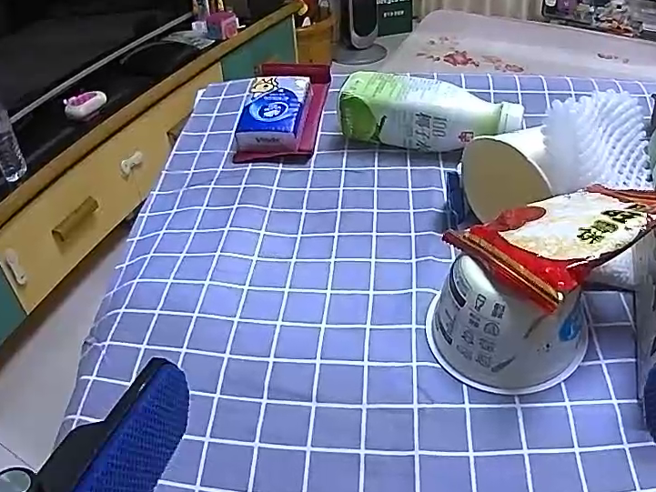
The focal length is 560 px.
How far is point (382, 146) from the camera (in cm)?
47.3
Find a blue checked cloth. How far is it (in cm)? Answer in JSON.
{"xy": [323, 477], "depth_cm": 23.8}
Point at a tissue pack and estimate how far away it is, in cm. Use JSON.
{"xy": [273, 114], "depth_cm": 45.7}
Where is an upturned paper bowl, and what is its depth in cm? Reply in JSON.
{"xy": [505, 332], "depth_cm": 26.5}
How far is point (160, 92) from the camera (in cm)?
146.9
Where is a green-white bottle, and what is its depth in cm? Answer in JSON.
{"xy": [414, 114], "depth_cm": 43.7}
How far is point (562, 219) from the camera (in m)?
0.277
